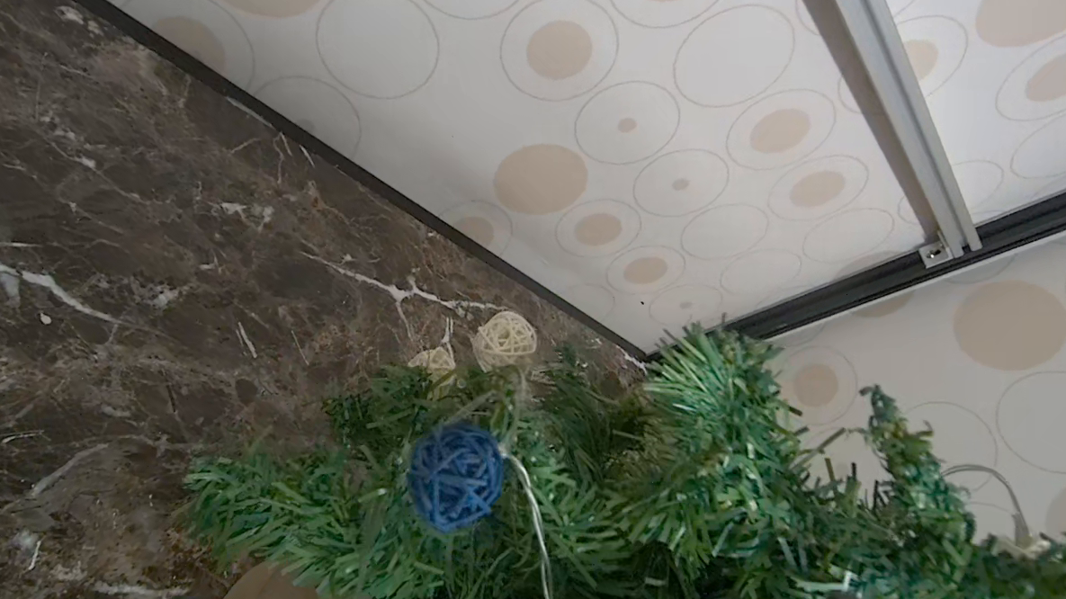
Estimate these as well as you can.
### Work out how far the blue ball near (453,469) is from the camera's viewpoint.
0.170 m

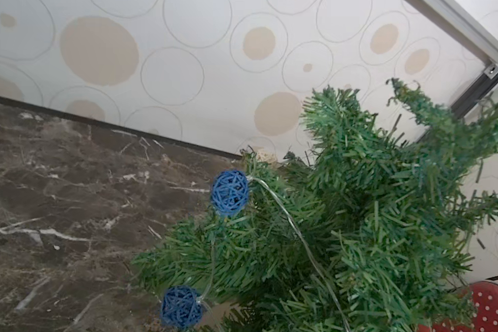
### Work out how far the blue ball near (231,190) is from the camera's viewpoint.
0.216 m

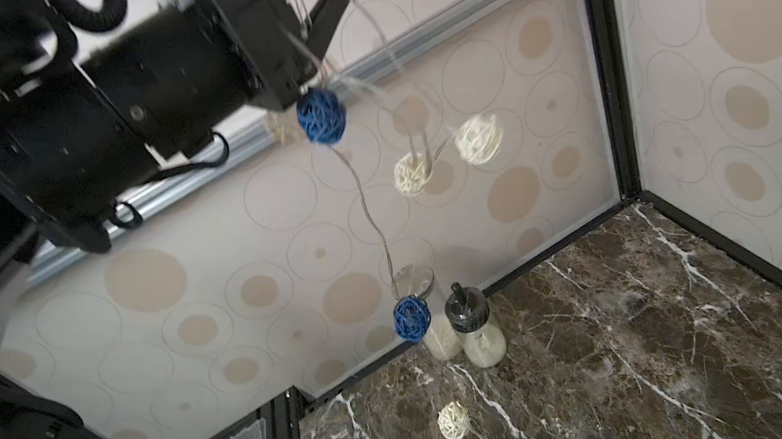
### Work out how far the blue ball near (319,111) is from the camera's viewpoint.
0.222 m

